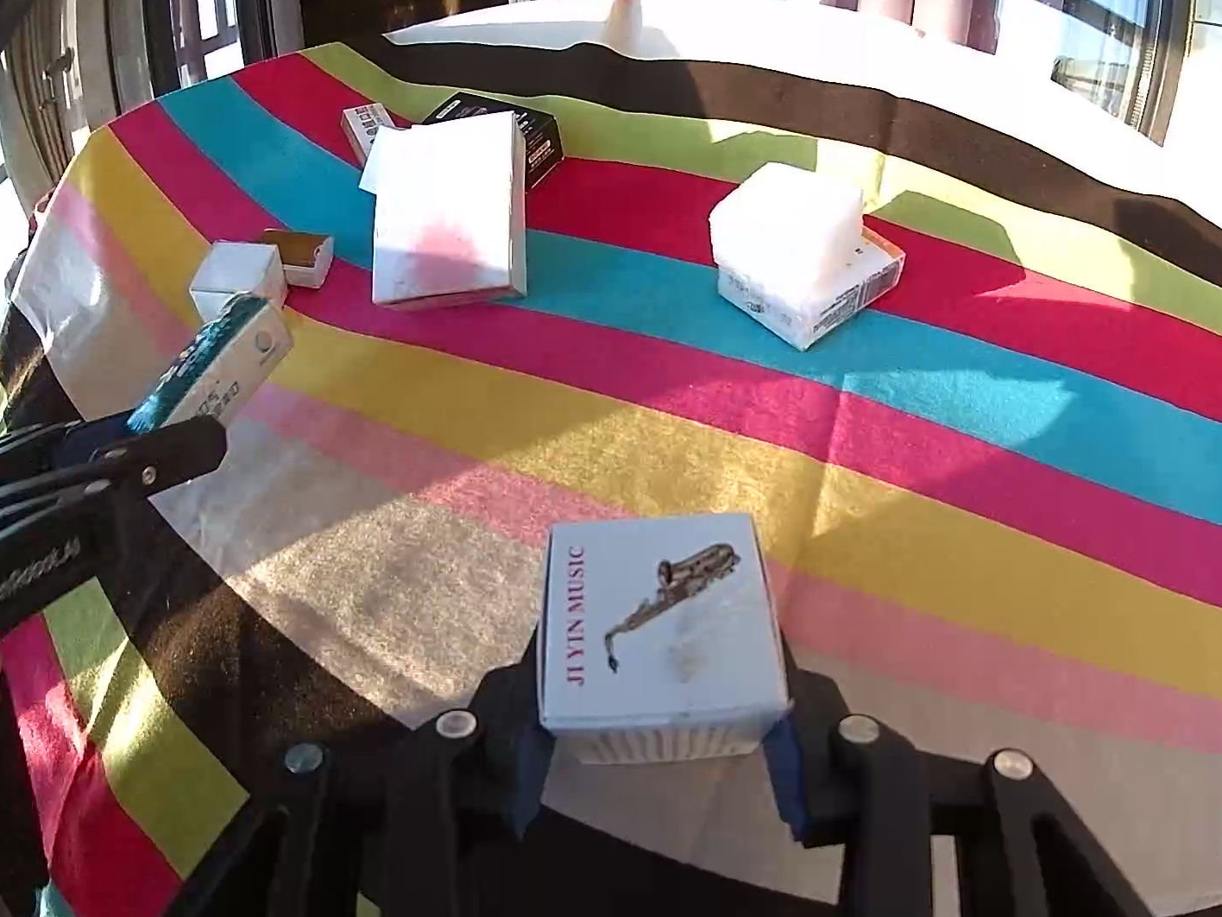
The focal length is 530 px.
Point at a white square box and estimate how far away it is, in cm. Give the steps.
Position in the image: (660, 652)
Edge pixels: (539, 647), (777, 631)
Span in pixels = sqrt((777 - 539)^2 + (647 - 631)^2) = 239 px
Actual span ≈ 4.1 cm
Distance from the camera = focal length * actual span / span in pixels = 530 * 4.1 / 239 = 9.1 cm
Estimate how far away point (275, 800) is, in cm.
5.2
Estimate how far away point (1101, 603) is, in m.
0.131
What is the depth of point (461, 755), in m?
0.070
